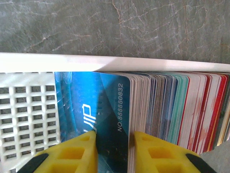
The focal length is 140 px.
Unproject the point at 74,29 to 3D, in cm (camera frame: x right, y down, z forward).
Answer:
(-3.2, -4.3, 10.7)

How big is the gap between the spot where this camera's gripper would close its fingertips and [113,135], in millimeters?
12

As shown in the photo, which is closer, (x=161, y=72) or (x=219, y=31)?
(x=161, y=72)

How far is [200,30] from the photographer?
0.581 feet

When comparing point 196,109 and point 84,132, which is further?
point 196,109

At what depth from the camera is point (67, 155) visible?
72 mm

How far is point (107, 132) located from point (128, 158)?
0.019 metres

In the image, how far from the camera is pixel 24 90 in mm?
99

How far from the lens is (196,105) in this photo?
4.69 inches

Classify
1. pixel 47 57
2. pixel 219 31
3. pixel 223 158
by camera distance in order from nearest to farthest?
pixel 47 57, pixel 219 31, pixel 223 158

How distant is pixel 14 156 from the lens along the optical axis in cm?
10.7

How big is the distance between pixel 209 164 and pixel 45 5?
0.399 m

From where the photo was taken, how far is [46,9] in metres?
0.095

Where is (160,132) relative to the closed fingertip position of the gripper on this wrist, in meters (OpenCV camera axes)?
(0.032, 0.000, 0.009)

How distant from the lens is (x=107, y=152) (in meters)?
0.088

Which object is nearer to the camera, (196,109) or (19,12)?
(19,12)

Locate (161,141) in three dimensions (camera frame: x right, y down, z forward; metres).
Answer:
(0.024, 0.030, 0.075)

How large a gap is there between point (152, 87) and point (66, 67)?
0.168 ft

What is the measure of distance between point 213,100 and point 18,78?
6.45 inches

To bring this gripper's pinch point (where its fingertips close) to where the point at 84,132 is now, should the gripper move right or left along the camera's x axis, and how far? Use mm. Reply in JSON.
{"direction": "left", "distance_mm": 23}

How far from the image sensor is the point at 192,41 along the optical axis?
0.174m

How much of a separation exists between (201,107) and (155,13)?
0.325 ft

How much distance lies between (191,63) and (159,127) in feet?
0.206

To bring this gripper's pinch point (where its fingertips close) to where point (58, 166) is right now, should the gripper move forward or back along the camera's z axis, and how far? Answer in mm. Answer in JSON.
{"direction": "back", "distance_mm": 34}

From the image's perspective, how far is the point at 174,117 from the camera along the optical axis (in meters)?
0.107

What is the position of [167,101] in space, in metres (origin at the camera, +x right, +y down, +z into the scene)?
(0.036, 0.011, 0.098)

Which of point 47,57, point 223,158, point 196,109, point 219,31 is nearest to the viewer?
point 47,57
